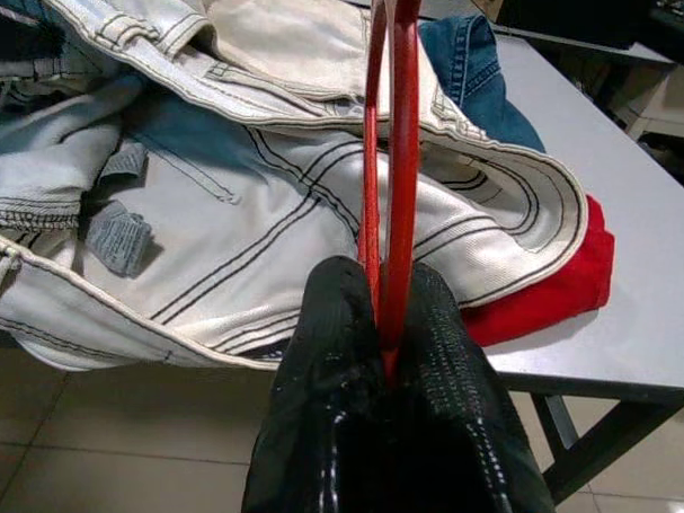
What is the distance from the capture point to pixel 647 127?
0.960 m

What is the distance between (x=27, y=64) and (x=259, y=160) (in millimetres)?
111

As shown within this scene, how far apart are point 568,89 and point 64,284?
0.630m

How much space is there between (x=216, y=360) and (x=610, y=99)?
107.3 cm

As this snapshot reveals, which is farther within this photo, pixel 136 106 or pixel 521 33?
pixel 521 33

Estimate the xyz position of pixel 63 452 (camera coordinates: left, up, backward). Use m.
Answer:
(0.510, -0.359, -0.834)

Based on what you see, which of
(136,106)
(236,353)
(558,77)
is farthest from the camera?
(558,77)

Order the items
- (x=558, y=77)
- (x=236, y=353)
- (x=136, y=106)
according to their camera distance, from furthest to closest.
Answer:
(x=558, y=77) → (x=136, y=106) → (x=236, y=353)

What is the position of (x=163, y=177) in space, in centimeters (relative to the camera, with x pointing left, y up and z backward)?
(8.8, 3.9, -22.4)

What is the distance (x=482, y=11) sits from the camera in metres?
0.871

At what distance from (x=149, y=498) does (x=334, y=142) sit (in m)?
0.836

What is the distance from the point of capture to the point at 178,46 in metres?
0.233

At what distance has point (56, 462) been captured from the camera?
82.2 cm

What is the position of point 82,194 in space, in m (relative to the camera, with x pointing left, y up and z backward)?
(0.119, 0.028, -0.208)

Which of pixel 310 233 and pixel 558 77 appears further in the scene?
pixel 558 77

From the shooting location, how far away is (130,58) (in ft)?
0.666

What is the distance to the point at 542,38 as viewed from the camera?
0.820 meters

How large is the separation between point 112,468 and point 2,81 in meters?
0.803

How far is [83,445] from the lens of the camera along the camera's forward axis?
84.4 centimetres

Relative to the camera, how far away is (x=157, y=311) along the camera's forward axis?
0.627ft

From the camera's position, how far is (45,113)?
22.7cm

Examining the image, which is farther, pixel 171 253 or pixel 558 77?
pixel 558 77
